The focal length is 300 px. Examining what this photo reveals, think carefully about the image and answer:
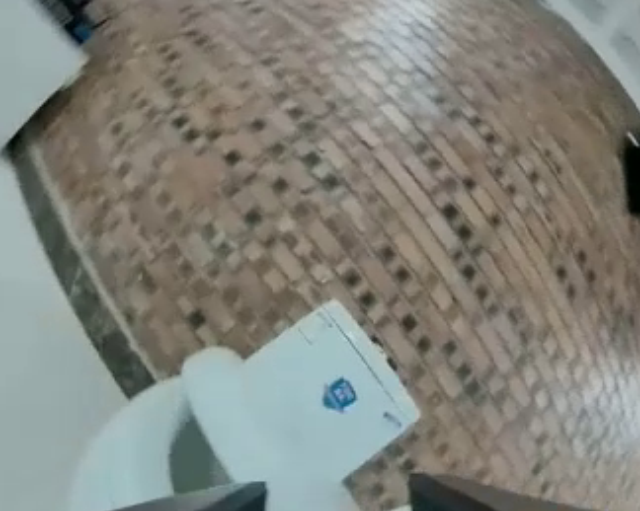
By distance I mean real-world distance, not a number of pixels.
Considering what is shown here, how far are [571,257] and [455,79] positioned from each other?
74.6cm

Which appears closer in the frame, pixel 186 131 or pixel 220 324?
pixel 220 324

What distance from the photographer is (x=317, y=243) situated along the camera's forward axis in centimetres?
86.0

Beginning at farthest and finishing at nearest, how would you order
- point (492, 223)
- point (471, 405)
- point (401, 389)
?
point (492, 223) → point (471, 405) → point (401, 389)

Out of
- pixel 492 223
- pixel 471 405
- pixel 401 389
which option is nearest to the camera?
pixel 401 389

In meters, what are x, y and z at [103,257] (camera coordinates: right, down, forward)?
(-0.685, -0.025, 0.858)

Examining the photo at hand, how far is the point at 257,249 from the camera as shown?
857 millimetres

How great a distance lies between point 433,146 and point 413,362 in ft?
2.22

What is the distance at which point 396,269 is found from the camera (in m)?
0.84

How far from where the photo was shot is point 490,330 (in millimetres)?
806

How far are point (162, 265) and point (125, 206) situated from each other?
0.818 ft

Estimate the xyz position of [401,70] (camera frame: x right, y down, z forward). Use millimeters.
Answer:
(269, -659, 990)

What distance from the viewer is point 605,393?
2.470 feet

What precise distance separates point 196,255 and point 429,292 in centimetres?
68.6

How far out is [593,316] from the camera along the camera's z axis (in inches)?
32.08

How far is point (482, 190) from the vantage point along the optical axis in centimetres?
89.8

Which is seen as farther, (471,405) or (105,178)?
(105,178)

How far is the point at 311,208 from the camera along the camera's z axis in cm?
88.2

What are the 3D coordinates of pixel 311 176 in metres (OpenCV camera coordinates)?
(-0.027, -0.234, 0.902)

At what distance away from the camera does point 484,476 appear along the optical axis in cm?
70.2

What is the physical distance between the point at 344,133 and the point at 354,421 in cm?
82.1

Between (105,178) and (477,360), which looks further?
(105,178)

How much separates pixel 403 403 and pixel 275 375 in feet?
0.96
